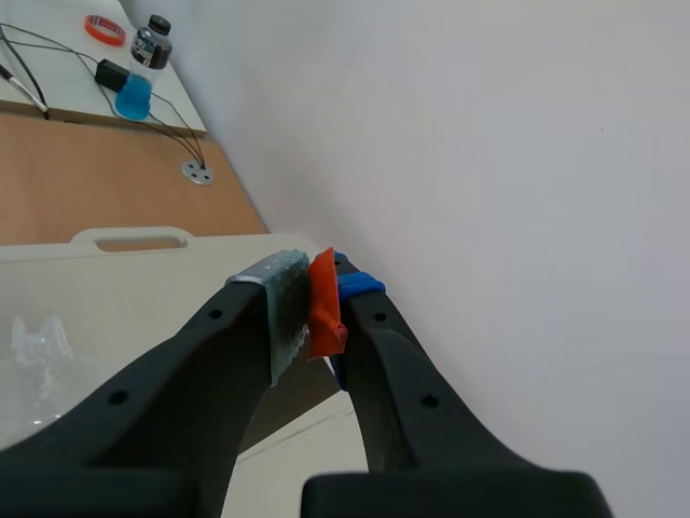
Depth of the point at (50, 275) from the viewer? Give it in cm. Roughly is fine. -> About 40 cm.
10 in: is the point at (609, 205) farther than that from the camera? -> Yes
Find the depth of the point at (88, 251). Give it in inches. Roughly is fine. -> The depth is 17 in.
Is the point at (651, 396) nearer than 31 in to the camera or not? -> Yes
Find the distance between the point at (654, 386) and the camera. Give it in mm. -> About 511 mm.
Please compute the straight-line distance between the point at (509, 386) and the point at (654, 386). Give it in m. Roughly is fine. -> My estimate is 0.18 m.
